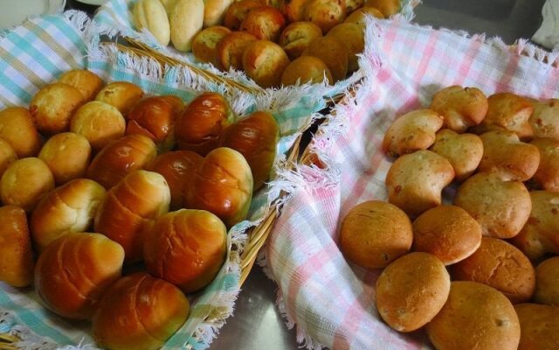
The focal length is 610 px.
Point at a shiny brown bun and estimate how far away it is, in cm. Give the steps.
Pixel: (133, 211)
Opposite edges: (116, 241), (153, 171)
Size in the image = √((153 − 116)² + (241 − 171)²) = 79 px
True size ≈ 7.5 cm
Depth = focal length × true size / size in the image = 610 × 7.5 / 79 = 57.9 cm
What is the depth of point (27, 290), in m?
0.596
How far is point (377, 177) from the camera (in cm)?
74.8
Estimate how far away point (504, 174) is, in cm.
69.4
